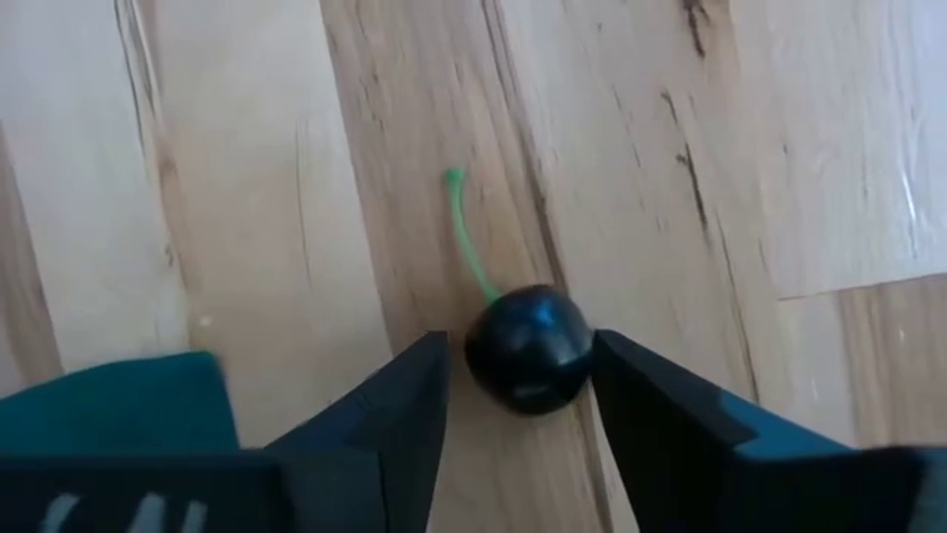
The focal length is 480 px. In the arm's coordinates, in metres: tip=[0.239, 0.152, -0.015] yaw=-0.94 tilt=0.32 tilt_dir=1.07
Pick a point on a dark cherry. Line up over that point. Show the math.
Dark cherry: at (528, 356)
Going straight down, the gripper lands at: (527, 351)
Gap right in the picture ~ 0.001 m
Gap up in the picture ~ 0.003 m
Picture right, in the arm's axes = (cos(yaw), sin(yaw)) = (cos(-0.94), sin(-0.94)) = (0.590, -0.808)
Picture up, in the arm's axes = (-sin(yaw), cos(yaw)) = (0.808, 0.590)
Move = gap right * picture right + gap up * picture up = 0.001 * (0.590, -0.808) + 0.003 * (0.808, 0.590) = (0.003, 0.001) m
Goal = tip + move = (0.239, 0.152) + (0.003, 0.001) = (0.242, 0.153) m
Distance to move = sqrt(0.003**2 + 0.001**2) = 0.003 m
Lined up before the move (within 0.02 m)? 0.003 < 0.02, so yes
